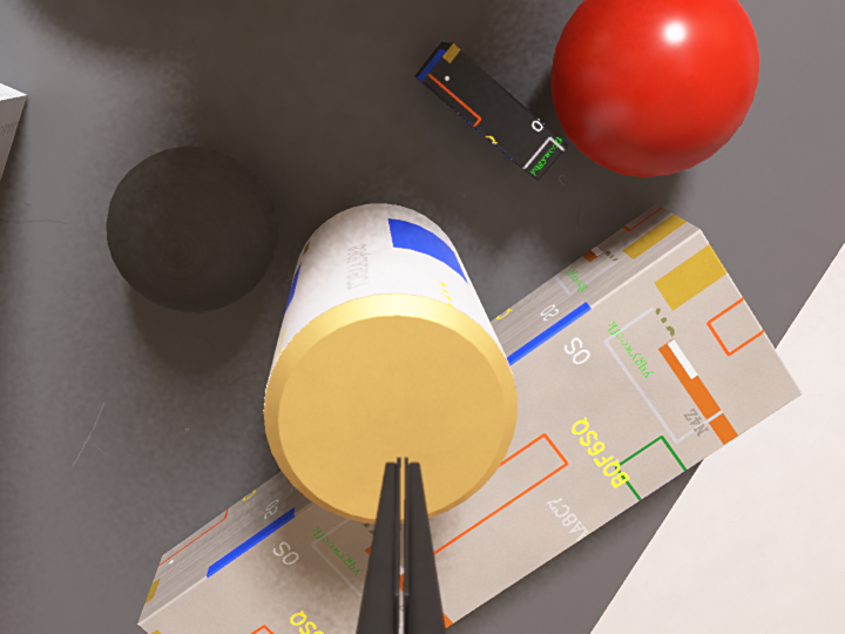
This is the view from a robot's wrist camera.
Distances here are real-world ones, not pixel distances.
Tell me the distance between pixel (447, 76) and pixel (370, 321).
Around 0.102 m.

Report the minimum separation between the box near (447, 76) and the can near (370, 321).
Around 0.037 m.

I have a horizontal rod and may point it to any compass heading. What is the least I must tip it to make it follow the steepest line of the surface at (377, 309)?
Around 44°.

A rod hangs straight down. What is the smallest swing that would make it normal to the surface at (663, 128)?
Around 25°.

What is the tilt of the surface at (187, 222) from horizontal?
Around 22°.

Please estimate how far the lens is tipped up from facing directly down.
Around 20°.

